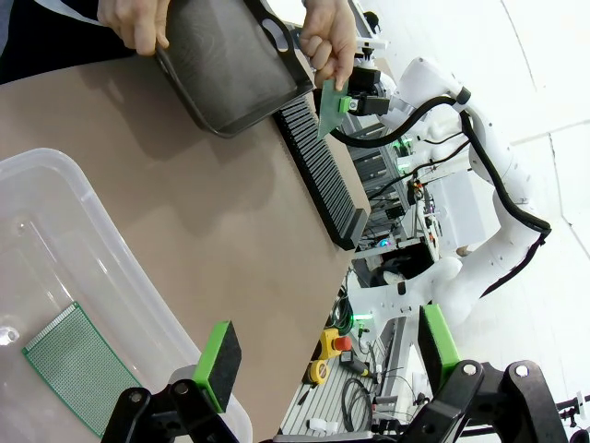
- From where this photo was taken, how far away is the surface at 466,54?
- 3.254 meters
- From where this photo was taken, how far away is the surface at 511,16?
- 2.783 meters
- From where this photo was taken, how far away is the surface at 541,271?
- 3.098 meters
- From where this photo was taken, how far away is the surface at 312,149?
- 0.796 meters
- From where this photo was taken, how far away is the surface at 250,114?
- 0.528 meters
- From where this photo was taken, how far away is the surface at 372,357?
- 1.135 meters
